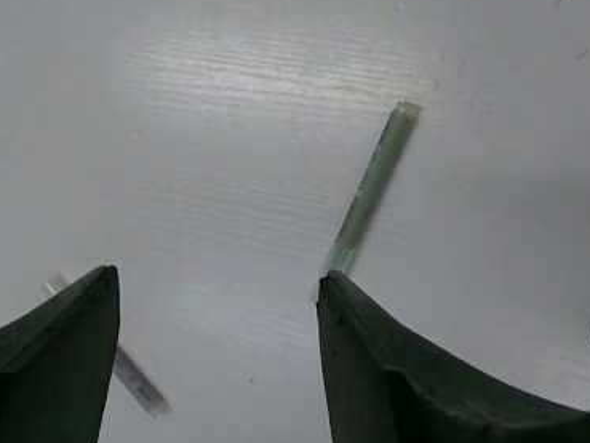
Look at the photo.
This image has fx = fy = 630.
Distance (the surface at 301,45, the surface at 184,243):
0.14 meters
the surface at 392,227 camera depth:
0.34 meters
the surface at 392,227 to the surface at 13,2 dist:
0.29 meters
the surface at 19,115 / the surface at 547,301 distance:
0.34 meters
the surface at 301,45 depth from viewpoint:
0.33 meters
